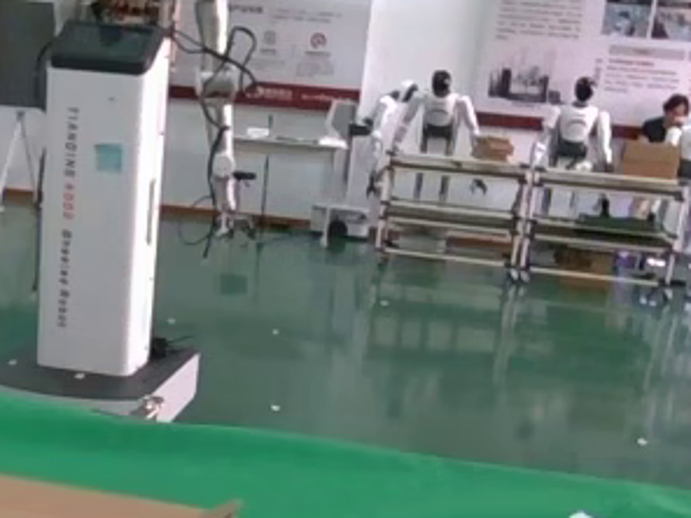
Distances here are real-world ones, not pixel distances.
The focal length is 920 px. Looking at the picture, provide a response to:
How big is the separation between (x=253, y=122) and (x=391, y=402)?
3.630 meters

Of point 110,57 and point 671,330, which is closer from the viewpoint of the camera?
point 110,57

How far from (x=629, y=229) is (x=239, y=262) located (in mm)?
2481

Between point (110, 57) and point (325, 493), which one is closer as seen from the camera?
point (325, 493)

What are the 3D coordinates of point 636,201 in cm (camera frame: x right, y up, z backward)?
(183.8, 34.3, -613.5)

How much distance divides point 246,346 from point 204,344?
0.186 m

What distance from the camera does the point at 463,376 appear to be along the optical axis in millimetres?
3939

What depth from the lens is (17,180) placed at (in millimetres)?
6864

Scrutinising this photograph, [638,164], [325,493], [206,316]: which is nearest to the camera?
[325,493]

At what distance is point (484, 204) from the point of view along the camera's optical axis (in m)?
6.253

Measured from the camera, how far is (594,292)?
594.6cm

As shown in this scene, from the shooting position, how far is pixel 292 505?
65.1 centimetres

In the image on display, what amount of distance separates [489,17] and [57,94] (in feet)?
15.207

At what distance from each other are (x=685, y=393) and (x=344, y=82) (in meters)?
3.461

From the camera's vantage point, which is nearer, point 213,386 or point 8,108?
point 213,386

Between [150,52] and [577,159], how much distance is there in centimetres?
420.1

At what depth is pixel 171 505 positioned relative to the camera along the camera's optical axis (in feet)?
2.081

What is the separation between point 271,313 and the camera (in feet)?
15.139

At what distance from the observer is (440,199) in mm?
6316

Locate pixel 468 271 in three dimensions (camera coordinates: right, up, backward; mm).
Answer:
(790, -100, -6153)

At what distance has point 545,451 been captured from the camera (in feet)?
10.490

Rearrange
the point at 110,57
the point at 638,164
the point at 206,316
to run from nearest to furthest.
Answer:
1. the point at 110,57
2. the point at 206,316
3. the point at 638,164

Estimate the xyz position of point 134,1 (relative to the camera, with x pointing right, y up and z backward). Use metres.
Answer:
(-0.581, 0.698, -2.560)
